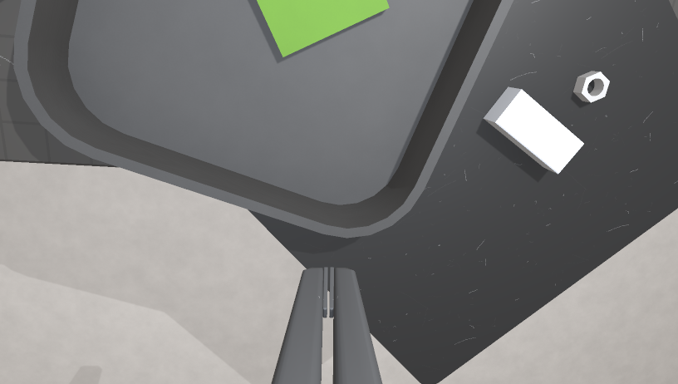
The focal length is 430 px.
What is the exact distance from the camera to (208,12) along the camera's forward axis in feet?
0.914

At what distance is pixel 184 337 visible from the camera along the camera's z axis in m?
1.322

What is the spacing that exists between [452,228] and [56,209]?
116.8cm

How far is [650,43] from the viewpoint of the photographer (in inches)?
12.64

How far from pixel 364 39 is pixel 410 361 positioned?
0.904 ft

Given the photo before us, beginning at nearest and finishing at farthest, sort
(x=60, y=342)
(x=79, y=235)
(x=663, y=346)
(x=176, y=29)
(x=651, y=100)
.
(x=176, y=29)
(x=651, y=100)
(x=79, y=235)
(x=60, y=342)
(x=663, y=346)

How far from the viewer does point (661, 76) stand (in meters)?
0.330

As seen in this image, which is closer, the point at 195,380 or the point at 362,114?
the point at 362,114

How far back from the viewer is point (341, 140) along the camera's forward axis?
31.4 centimetres

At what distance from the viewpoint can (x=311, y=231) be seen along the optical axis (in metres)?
0.337

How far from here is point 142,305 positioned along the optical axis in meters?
1.273

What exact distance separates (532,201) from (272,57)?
0.231m

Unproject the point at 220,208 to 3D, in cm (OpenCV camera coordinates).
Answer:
(-33.0, 4.5, 120.8)

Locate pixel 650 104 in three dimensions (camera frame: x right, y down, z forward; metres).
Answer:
(0.241, -0.068, 0.336)

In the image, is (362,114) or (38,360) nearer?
(362,114)

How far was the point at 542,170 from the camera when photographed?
34.3 cm

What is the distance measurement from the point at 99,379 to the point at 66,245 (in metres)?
0.452

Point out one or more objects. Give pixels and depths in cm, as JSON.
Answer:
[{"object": "box", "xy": [533, 130], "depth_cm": 30.9}, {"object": "nut", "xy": [597, 89], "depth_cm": 32.2}]
